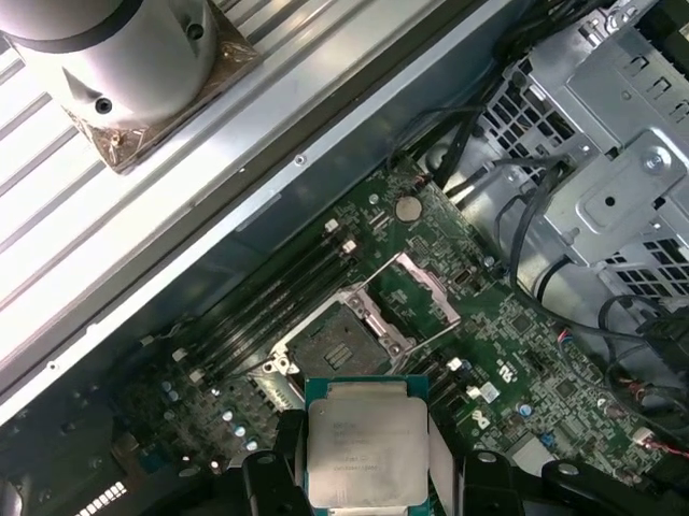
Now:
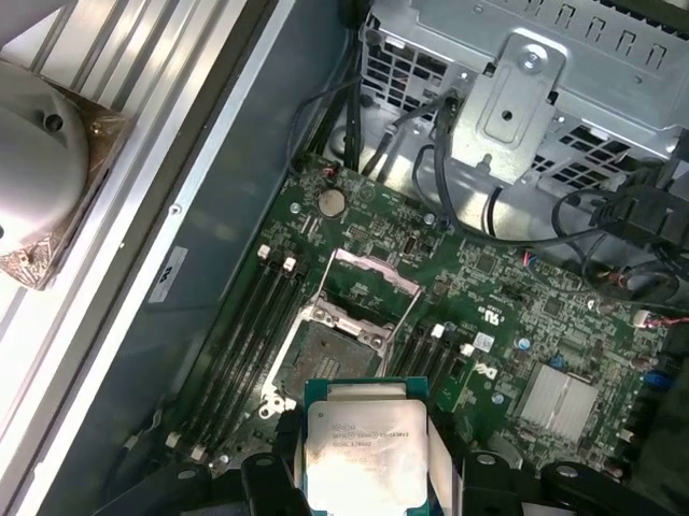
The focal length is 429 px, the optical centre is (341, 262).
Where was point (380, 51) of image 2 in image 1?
[517, 93]
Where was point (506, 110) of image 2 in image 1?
[611, 196]
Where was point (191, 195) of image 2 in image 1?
[319, 152]
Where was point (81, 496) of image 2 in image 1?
[92, 367]
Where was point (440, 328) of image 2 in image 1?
[458, 362]
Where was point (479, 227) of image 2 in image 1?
[529, 288]
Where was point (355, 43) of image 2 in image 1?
[494, 75]
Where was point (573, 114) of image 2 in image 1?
[670, 226]
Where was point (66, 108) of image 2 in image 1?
[209, 22]
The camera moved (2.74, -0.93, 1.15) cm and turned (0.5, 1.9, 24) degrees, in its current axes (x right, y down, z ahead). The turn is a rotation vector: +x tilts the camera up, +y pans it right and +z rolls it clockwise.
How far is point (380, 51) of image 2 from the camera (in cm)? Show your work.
In image 1: (517, 93)
Lens distortion: small
Without the rotation = (517, 93) rotated by (-0.5, -1.9, -24) degrees = (419, 46)
Parallax in x = 419 - 380 = 39 px
Pixels from centre = 419 - 341 = 78 px
Depth = (focal length * move right - pixels from centre * move ahead) / parallax = (429 * 2.74 - 78 * 1.15) / 39 = (1175.46 - 89.7) / 39 = 1085.76 / 39 = 27.8 cm
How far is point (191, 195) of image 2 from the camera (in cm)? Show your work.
In image 1: (319, 152)
Lens distortion: small
Without the rotation = (319, 152) rotated by (-0.5, -1.9, -24) degrees = (263, 177)
Parallax in x = 263 - 191 = 72 px
Pixels from centre = 263 - 341 = -78 px
Depth = (focal length * move right - pixels from centre * move ahead) / parallax = (429 * 2.74 - (-78) * 1.15) / 72 = (1175.46 - (-89.7)) / 72 = 1265.16 / 72 = 17.6 cm
